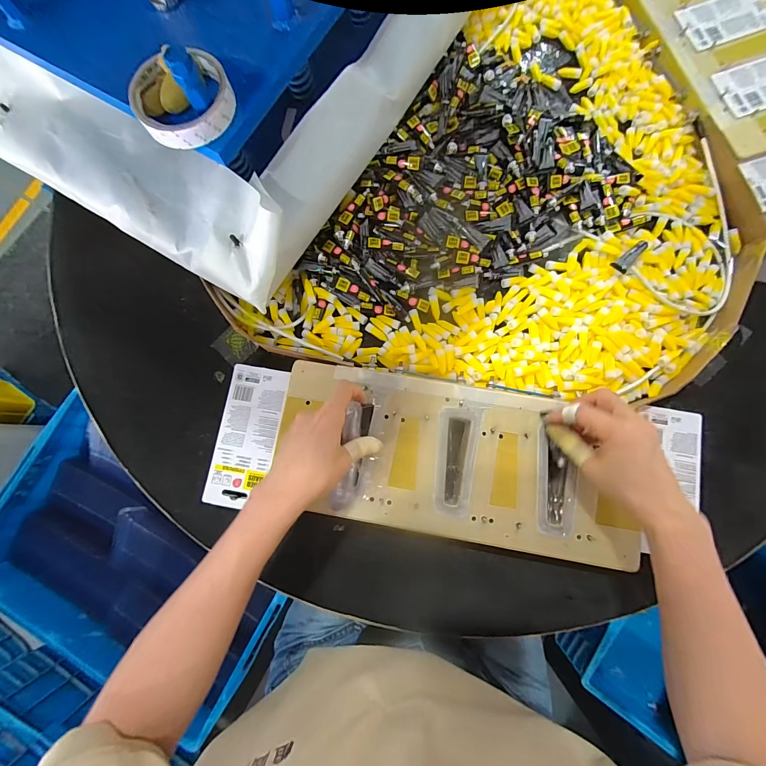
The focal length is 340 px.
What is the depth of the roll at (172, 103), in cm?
30.8
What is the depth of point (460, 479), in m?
0.355
